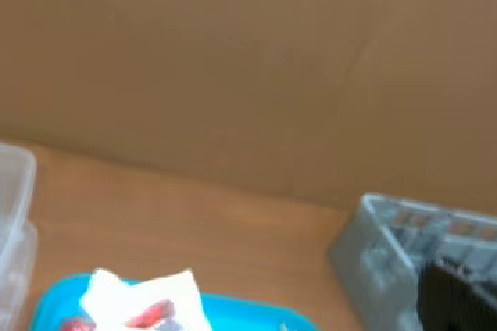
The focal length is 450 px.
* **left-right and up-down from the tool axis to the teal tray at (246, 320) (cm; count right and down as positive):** [4, 35]
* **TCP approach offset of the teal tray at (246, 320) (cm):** 27
